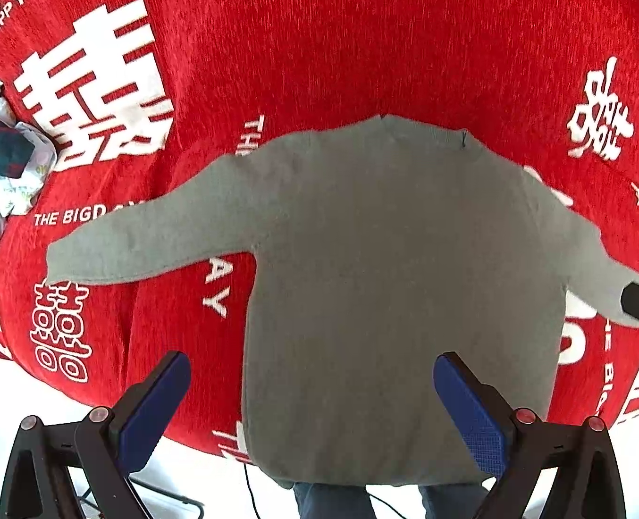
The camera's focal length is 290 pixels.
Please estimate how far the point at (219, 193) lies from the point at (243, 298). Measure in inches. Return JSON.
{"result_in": 5.8}
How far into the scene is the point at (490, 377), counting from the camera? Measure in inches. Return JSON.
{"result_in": 11.2}
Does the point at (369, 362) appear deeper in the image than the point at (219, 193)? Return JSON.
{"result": false}
